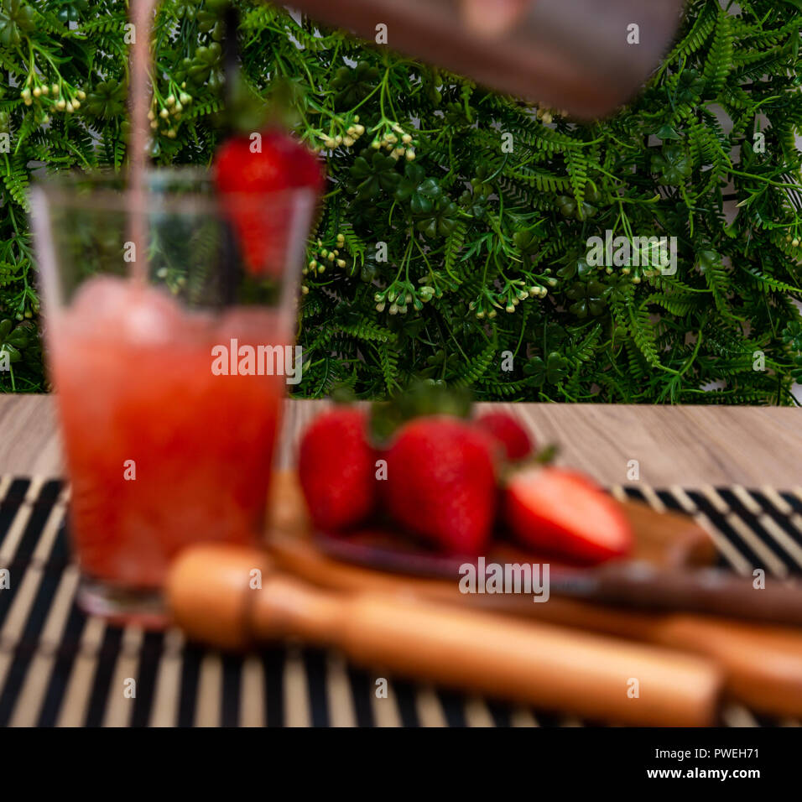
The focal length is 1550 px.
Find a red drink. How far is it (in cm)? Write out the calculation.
Pixel: (159, 427)
Edges: (158, 289), (159, 584)
Apparent size = sqrt((159 - 158)^2 + (584 - 289)^2) = 295 px
Actual size ≈ 9.3 cm
Depth = focal length * actual size / apparent size = 1550 * 9.3 / 295 = 48.9 cm
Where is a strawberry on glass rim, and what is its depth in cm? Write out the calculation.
Pixel: (259, 187)
Edges: (259, 276), (267, 127)
Apparent size = sqrt((267 - 259)^2 + (276 - 127)^2) = 149 px
Actual size ≈ 4.9 cm
Depth = focal length * actual size / apparent size = 1550 * 4.9 / 149 = 51.0 cm
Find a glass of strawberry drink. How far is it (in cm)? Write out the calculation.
Pixel: (166, 367)
Edges: (147, 625), (183, 170)
Apparent size = sqrt((183 - 147)^2 + (625 - 170)^2) = 456 px
Actual size ≈ 14.4 cm
Depth = focal length * actual size / apparent size = 1550 * 14.4 / 456 = 48.9 cm
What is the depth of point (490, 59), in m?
0.474
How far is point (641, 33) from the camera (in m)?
0.456
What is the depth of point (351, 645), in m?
0.444
